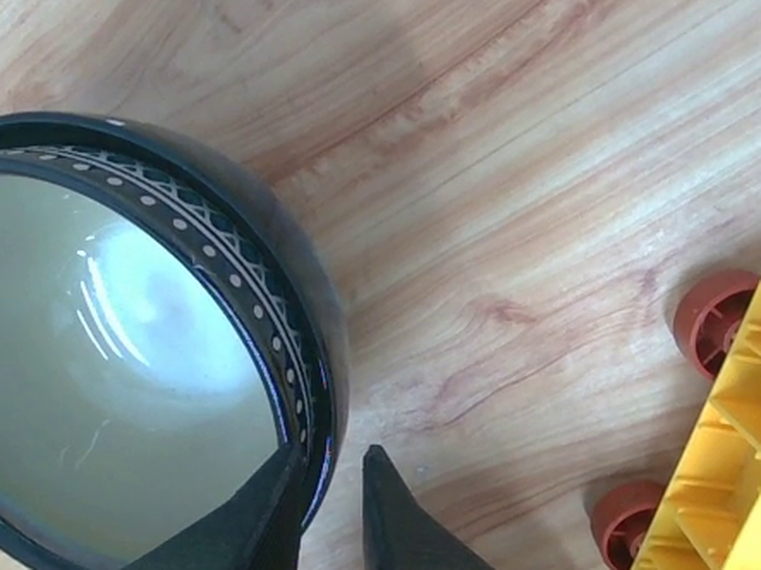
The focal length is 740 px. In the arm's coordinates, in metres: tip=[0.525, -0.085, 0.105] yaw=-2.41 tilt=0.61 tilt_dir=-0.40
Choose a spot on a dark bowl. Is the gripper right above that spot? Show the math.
Dark bowl: at (69, 359)
Going straight down, the gripper lands at: (357, 425)
Gap right in the picture ~ -0.079 m
Gap up in the picture ~ 0.006 m
Picture right, in the arm's axes = (cos(yaw), sin(yaw)) = (cos(-2.41), sin(-2.41)) = (-0.744, -0.668)
Picture up, in the arm's axes = (-sin(yaw), cos(yaw)) = (0.668, -0.744)
Move = gap right * picture right + gap up * picture up = -0.079 * (-0.744, -0.668) + 0.006 * (0.668, -0.744) = (0.063, 0.048) m
New position = tip + move = (0.525, -0.085) + (0.063, 0.048) = (0.588, -0.037) m
Length of the move = sqrt(0.063**2 + 0.048**2) = 0.079 m
Lined up (within 0.02 m)? 0.079 >= 0.02, so no
